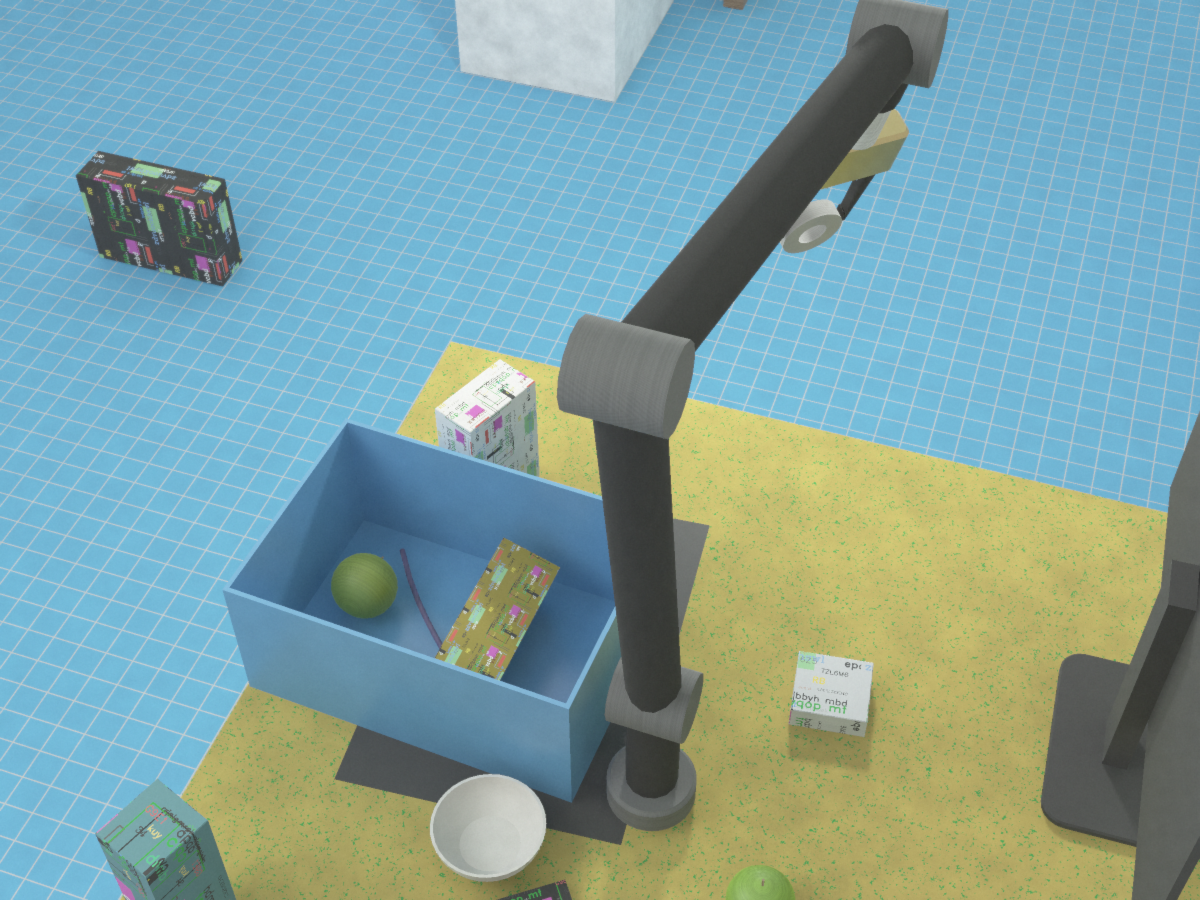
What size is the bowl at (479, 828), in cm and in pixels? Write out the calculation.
Physical size ≈ 11.4 cm
Edges: (430, 828), (545, 828)
Size in pixels = 545 − 430 = 115 px
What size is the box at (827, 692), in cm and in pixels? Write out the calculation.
Physical size ≈ 8.0 cm
Edges: (794, 687), (869, 700)
Size in pixels = √((869 − 794)² + (700 − 687)²) = 76 px
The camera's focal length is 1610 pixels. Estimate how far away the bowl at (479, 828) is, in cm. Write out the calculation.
Distance from the camera = focal length × physical size / size in pixels = 1610 × 11.4 / 115 = 159.6 cm
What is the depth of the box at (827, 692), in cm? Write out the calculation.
Distance from the camera = focal length × physical size / size in pixels = 1610 × 8.0 / 76 = 169.5 cm
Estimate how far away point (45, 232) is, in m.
3.531
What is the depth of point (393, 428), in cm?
312.2
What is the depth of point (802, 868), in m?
1.602
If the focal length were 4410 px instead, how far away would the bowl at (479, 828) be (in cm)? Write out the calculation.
Distance from the camera = focal length × physical size / size in pixels = 4410 × 11.4 / 115 = 437.2 cm
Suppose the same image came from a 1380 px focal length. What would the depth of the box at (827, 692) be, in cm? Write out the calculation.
Distance from the camera = focal length × physical size / size in pixels = 1380 × 8.0 / 76 = 145.3 cm
